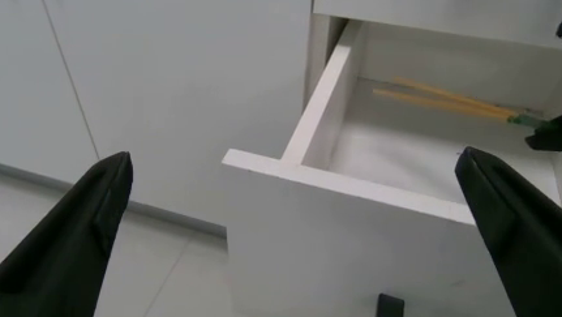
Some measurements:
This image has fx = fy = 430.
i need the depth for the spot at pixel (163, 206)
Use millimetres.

786

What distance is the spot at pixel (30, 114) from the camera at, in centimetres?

74.5

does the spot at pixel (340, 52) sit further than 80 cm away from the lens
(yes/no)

No.

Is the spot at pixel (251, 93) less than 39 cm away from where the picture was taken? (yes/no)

No.

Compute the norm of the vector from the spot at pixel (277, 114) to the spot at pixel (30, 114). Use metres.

0.466

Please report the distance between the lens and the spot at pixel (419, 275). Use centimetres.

31.7

